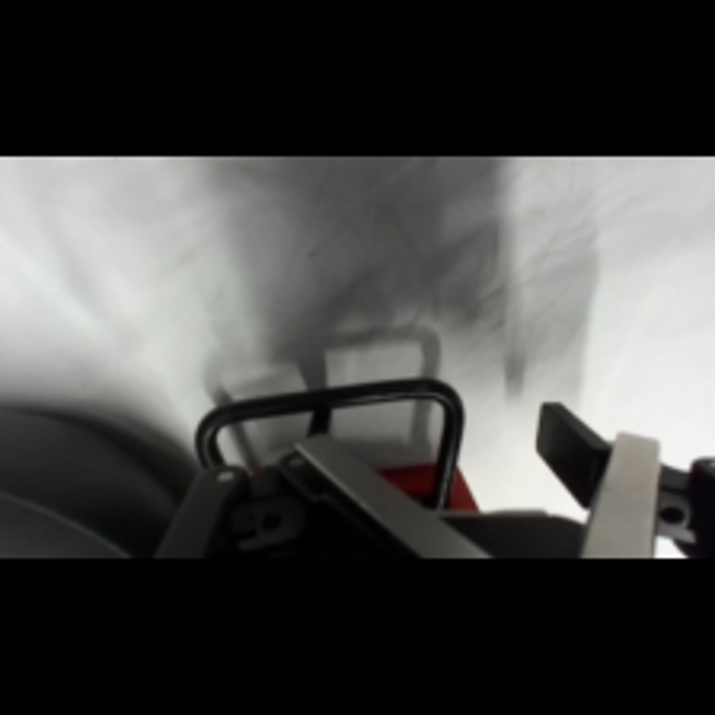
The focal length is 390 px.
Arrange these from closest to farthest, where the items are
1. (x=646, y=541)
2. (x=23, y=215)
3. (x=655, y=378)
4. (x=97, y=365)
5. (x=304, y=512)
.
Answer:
(x=646, y=541) < (x=304, y=512) < (x=23, y=215) < (x=97, y=365) < (x=655, y=378)

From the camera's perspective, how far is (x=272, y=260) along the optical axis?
14.7 cm

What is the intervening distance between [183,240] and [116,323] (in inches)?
1.78

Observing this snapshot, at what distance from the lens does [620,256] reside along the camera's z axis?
0.155 metres

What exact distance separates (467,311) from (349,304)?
4.9 centimetres

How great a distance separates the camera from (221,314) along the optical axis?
0.155m

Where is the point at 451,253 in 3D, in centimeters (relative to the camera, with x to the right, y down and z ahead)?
(3.6, -4.2, 14.9)

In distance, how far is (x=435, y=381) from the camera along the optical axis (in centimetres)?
15.6

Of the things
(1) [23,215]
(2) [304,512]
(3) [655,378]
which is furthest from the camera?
(3) [655,378]

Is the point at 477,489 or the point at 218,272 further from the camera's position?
the point at 477,489

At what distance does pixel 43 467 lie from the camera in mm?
125

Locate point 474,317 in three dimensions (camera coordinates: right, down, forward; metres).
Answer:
(0.048, -0.019, 0.161)

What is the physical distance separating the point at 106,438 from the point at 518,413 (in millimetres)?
190

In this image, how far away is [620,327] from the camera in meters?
0.168

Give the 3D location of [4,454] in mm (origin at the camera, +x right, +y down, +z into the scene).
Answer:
(-112, 29, 122)

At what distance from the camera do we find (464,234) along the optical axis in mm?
147

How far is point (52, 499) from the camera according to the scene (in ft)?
0.388

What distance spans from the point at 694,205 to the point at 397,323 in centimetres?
12.1

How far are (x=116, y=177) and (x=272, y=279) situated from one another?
0.200 feet

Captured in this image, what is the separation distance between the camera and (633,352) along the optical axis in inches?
6.87

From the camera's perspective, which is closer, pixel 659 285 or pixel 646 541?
pixel 646 541

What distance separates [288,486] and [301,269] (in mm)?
83

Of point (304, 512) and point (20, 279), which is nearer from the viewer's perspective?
point (304, 512)
